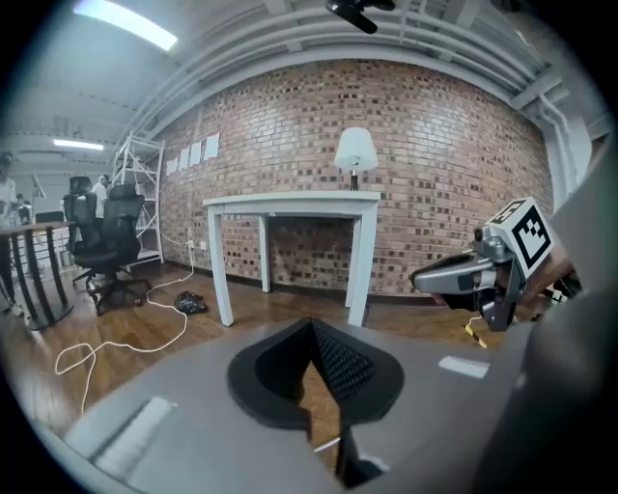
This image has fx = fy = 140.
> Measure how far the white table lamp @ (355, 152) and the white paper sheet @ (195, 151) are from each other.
187.7 centimetres
